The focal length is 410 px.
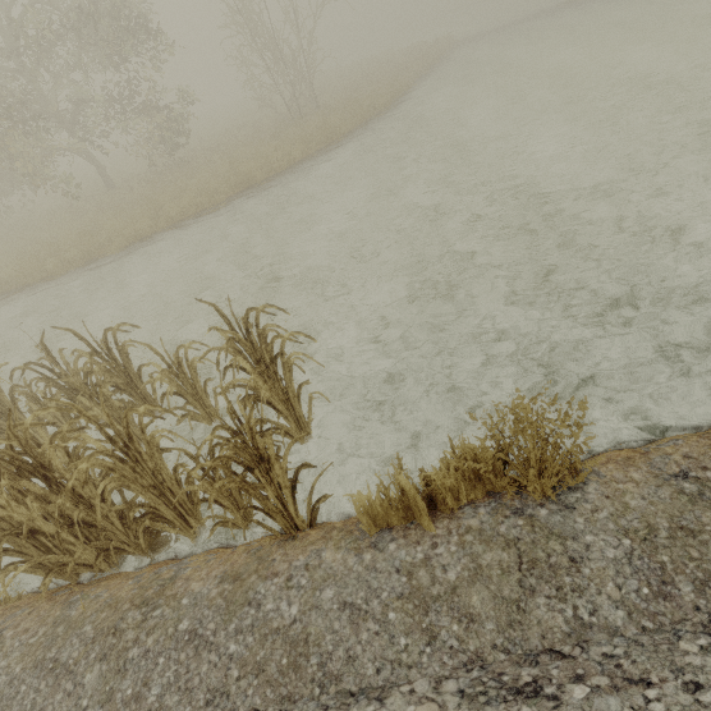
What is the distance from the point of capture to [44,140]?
559 inches

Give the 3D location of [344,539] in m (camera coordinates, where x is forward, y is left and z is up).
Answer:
(2.89, 0.08, -1.33)

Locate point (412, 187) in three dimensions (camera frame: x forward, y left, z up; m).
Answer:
(10.26, -1.39, 4.11)

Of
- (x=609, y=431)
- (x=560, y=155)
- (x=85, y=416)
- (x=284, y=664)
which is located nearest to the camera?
(x=284, y=664)

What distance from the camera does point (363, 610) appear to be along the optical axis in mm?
2377

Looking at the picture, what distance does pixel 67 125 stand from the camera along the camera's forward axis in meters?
18.7

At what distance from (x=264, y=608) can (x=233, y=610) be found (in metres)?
0.22

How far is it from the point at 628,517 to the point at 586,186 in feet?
23.5

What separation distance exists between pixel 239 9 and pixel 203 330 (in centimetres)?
1785

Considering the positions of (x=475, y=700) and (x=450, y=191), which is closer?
(x=475, y=700)

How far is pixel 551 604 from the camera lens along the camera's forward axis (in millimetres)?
2146

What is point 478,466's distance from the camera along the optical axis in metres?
2.78

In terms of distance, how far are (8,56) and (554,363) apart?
66.2ft

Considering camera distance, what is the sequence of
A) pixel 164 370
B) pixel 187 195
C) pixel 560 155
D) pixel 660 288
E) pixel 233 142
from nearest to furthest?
pixel 164 370 → pixel 660 288 → pixel 560 155 → pixel 187 195 → pixel 233 142

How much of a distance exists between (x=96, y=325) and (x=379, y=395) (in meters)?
7.58

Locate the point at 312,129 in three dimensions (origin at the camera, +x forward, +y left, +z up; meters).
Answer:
(18.03, 1.87, 9.67)

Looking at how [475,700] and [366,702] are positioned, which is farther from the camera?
[366,702]

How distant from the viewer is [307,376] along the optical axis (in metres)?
5.64

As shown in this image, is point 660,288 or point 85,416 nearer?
point 85,416

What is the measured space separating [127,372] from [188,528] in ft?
8.01

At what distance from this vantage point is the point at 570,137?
9.88 m

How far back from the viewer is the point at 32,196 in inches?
1256

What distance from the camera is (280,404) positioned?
13.0 ft
